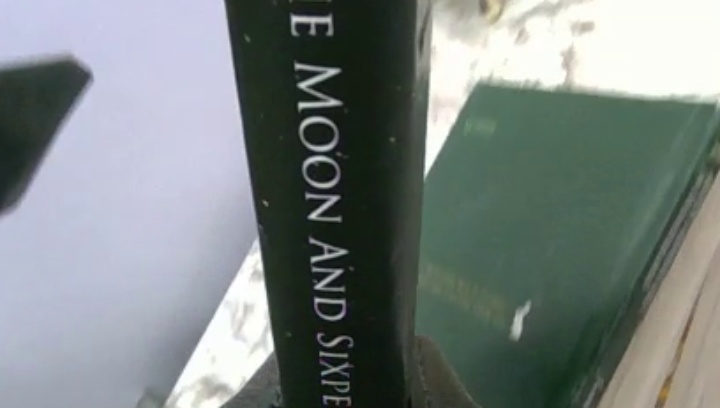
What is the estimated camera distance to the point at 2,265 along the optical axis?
29.69 inches

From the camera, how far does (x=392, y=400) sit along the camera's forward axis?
0.310 feet

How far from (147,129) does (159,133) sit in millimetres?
13

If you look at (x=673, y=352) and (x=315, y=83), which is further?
(x=673, y=352)

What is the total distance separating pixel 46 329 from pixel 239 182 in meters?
0.250

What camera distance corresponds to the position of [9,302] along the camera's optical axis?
0.764m

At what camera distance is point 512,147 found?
13.29 inches

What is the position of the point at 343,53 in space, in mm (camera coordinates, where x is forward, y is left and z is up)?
(68, 1, 13)

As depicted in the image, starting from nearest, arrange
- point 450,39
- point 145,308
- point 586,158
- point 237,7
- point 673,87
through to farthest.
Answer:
1. point 237,7
2. point 586,158
3. point 673,87
4. point 450,39
5. point 145,308

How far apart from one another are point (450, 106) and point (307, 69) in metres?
0.637

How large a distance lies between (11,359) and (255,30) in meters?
0.804

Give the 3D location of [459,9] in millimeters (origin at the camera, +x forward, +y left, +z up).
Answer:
(752, -98, 187)

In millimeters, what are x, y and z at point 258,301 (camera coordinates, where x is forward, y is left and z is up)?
(779, 102, -99)

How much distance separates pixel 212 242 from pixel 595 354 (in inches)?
25.74

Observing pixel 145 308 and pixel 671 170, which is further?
pixel 145 308

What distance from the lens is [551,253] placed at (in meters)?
0.287

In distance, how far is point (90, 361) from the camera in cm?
81.6

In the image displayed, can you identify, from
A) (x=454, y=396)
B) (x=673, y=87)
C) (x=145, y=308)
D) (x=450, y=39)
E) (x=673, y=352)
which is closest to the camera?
(x=454, y=396)

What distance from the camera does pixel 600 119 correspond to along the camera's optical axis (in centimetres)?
30.0

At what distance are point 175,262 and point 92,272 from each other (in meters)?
0.086

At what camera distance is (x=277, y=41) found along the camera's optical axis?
67 millimetres

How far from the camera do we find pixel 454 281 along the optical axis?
1.072ft
